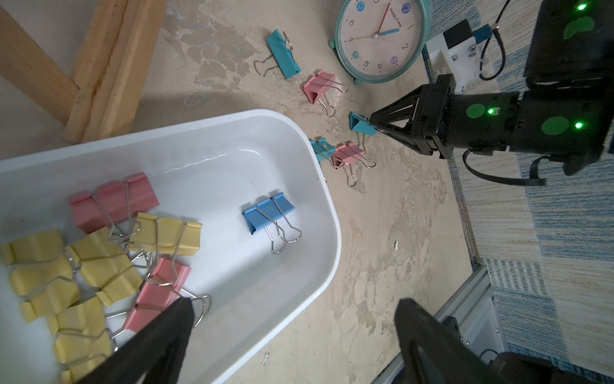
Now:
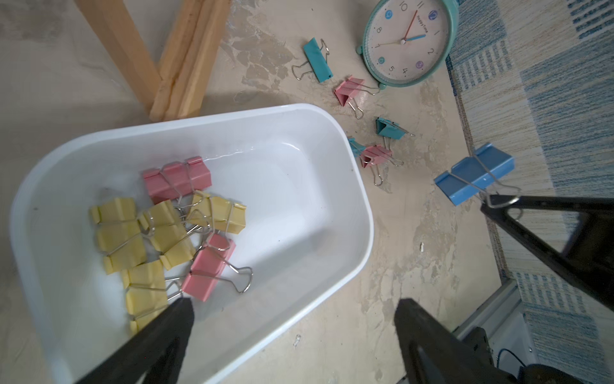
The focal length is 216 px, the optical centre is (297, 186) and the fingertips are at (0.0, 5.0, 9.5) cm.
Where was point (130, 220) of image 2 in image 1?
[50, 260]
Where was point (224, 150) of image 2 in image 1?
[174, 163]
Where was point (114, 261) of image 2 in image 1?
[36, 306]
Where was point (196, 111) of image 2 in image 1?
[127, 124]
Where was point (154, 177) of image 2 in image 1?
[85, 202]
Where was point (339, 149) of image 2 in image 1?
[304, 157]
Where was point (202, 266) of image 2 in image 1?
[149, 298]
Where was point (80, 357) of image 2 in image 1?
out of view
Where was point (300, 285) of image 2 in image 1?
[264, 306]
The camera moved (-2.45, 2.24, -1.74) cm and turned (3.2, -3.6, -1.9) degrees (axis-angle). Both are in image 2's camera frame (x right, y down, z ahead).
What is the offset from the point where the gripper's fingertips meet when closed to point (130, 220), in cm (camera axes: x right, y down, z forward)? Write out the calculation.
Same point in image 1: (50, 260)
Lens distortion: small
Corrected for the turn = (50, 260) rotated by (-3.2, 3.6, 1.9) degrees = (73, 261)
Shift in x = 73 − 130 = -57 px
Pixels from centre = 73 − 297 = -224 px
Depth = (focal length × move right − pixels from centre × move ahead) ÷ shift = (216 × (-2.45) − (-224) × (-1.74)) ÷ (-57) = (-529.2 − 389.76) ÷ (-57) = -918.96 ÷ (-57) = 16.1 cm
Right of the camera = (x − centre x) × depth ÷ focal length = (130 − 297) × 16.1 ÷ 216 = -12.4 cm
Down from the camera = (y − centre y) × depth ÷ focal length = (220 − 186) × 16.1 ÷ 216 = 2.5 cm
Offset = (right, down, depth) − fingertips = (-12.4, 2.5, 16.1) − (0.0, 5.0, 9.5) = (-12.4, -2.5, 6.6) cm
Between the fingers? no
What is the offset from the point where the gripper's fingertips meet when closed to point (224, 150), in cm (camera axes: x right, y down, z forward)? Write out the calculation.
Same point in image 1: (174, 163)
Lens distortion: small
Corrected for the turn = (174, 163) rotated by (-3.2, 3.6, 1.9) degrees = (192, 172)
Shift in x = 192 − 224 = -32 px
Pixels from centre = 192 − 297 = -105 px
Depth = (focal length × move right − pixels from centre × move ahead) ÷ shift = (216 × (-2.45) − (-105) × (-1.74)) ÷ (-32) = (-529.2 − 182.7) ÷ (-32) = -711.9 ÷ (-32) = 22.2 cm
Right of the camera ≈ -7.5 cm
Down from the camera ≈ -3.5 cm
Offset = (right, down, depth) − fingertips = (-7.5, -3.5, 22.2) − (0.0, 5.0, 9.5) = (-7.5, -8.5, 12.7) cm
Between the fingers? no
